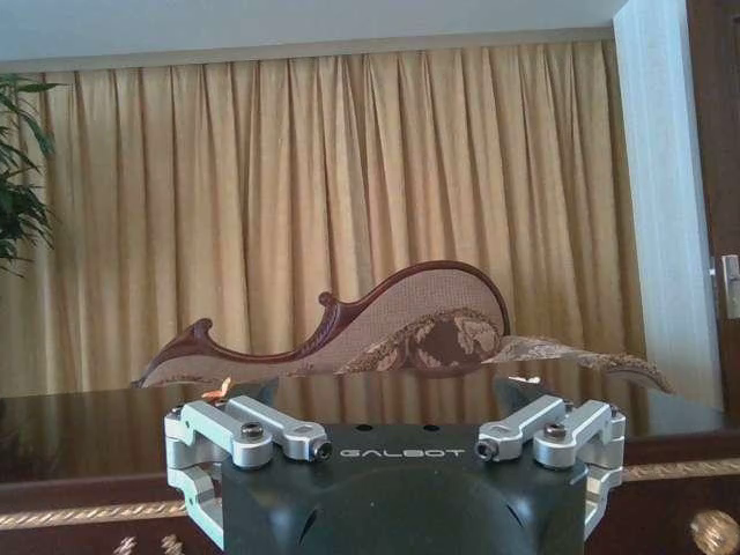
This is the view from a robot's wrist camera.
i need the depth for the spot at pixel (174, 51)
[meters]
=> ~2.39 meters
What is the distance between the camera and the spot at pixel (54, 445)? [meters]
=> ~0.53 meters
I need the actual distance from the spot at pixel (74, 348) to the spot at pixel (174, 51), not the on-screen one. [meters]
=> ~1.72 meters
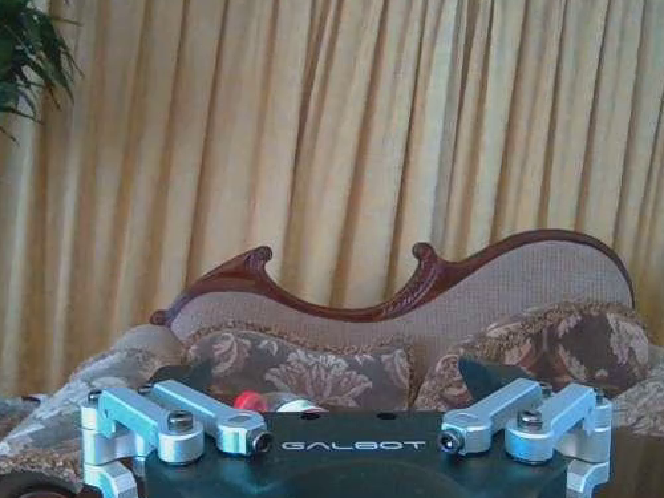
i need the depth for the spot at pixel (114, 304)
[meters]
=> ~2.24 meters
What is the distance between the camera and the spot at pixel (231, 174)? [meters]
=> ~2.26 meters
I need the actual distance from the spot at pixel (194, 351) to the spot at pixel (530, 328), not the on-screen one. [meters]
=> ~1.01 meters
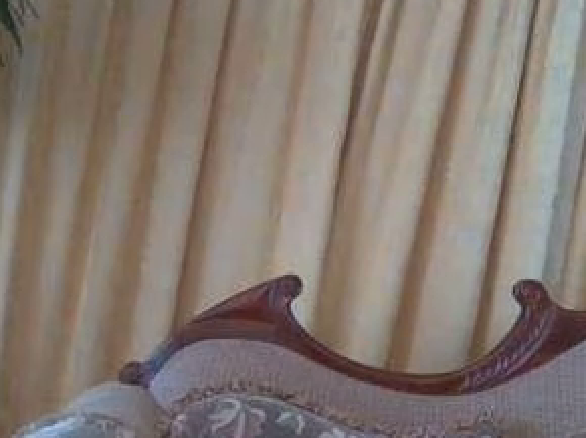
i need the depth for the spot at pixel (308, 271)
[meters]
=> ~2.31 meters
What is the distance between the camera and the spot at pixel (102, 257)? [meters]
=> ~2.35 meters
I need the actual distance from the spot at pixel (11, 85) to the spot at pixel (536, 35), not the on-screen one. [meters]
=> ~1.52 meters
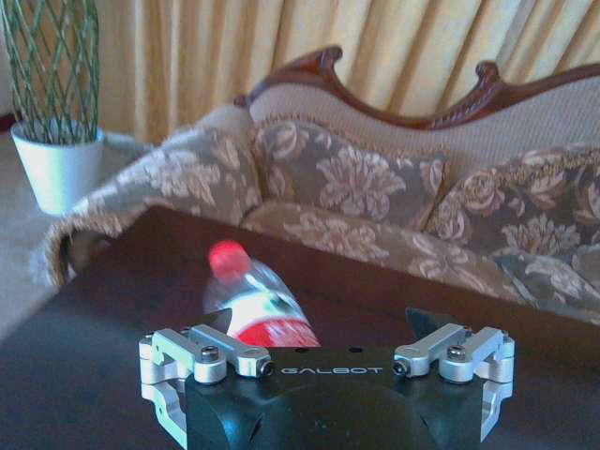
i need the depth for the spot at pixel (22, 88)
[meters]
=> ~1.39 meters
What is the distance between the camera and the spot at pixel (181, 159)? [meters]
=> ~0.98 meters
I need the actual distance from the spot at pixel (552, 109) to the spot at pixel (65, 245), not the on-screen one. [meters]
=> ~1.58 meters
